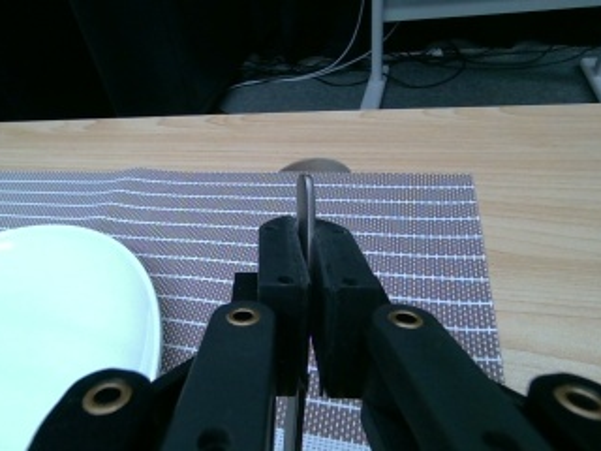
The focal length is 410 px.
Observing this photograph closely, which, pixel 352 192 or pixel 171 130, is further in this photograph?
pixel 171 130

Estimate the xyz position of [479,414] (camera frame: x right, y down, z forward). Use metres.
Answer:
(0.023, 0.024, 0.053)

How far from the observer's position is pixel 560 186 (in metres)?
0.222

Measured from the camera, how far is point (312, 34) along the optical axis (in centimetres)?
179.1

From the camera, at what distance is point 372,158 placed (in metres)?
0.260

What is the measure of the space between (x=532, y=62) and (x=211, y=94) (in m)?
1.214

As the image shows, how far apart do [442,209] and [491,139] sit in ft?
0.235

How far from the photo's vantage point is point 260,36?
6.144 ft

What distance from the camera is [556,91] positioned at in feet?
4.675

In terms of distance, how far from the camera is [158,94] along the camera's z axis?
1402 mm

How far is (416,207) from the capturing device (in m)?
0.223

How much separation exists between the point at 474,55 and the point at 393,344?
74.74 inches

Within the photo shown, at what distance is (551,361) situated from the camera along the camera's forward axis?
157mm

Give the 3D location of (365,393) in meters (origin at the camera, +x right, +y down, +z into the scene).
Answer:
(0.012, 0.032, 0.079)

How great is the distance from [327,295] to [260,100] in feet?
5.606

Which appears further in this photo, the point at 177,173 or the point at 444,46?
the point at 444,46

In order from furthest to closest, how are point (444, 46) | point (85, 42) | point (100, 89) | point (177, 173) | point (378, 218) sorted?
point (444, 46) → point (100, 89) → point (85, 42) → point (177, 173) → point (378, 218)
